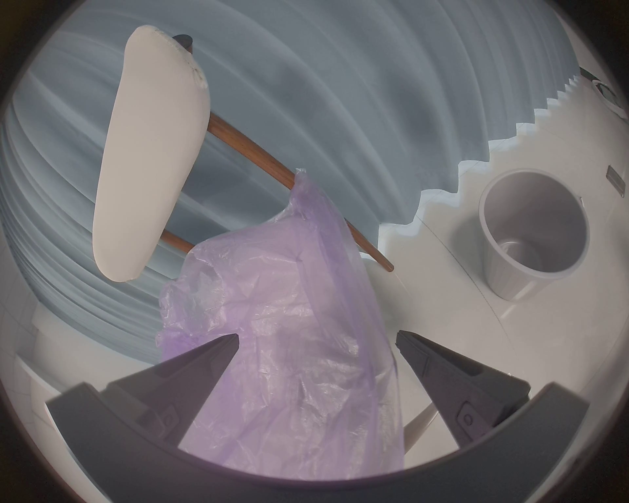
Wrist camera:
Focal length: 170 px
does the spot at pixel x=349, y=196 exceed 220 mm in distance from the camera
yep
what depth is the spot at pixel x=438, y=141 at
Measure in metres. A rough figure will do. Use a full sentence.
The distance between the lens and the spot at pixel x=438, y=141 is 0.35 m.
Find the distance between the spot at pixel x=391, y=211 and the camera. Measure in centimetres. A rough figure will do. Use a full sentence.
Looking through the camera, the spot at pixel x=391, y=211 is about 53 cm away.
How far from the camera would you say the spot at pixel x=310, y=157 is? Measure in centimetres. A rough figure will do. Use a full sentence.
The camera sees the spot at pixel x=310, y=157 at a depth of 39 cm.
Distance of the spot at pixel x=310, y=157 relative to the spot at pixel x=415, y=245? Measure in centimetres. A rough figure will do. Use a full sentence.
The segment joining the spot at pixel x=415, y=245 and the spot at pixel x=310, y=157 has a length of 44 cm.
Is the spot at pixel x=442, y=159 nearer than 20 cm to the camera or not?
nope
